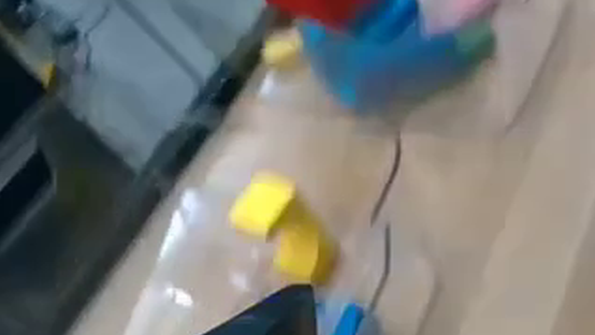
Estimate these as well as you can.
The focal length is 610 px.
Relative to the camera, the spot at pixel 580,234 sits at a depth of 0.31 meters.
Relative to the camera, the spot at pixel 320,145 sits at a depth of 0.44 meters.
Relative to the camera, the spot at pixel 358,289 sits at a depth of 0.35 meters.
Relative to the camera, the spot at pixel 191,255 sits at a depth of 0.43 meters.
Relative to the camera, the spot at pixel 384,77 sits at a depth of 0.41 meters.
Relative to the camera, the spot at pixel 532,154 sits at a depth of 0.35 meters.
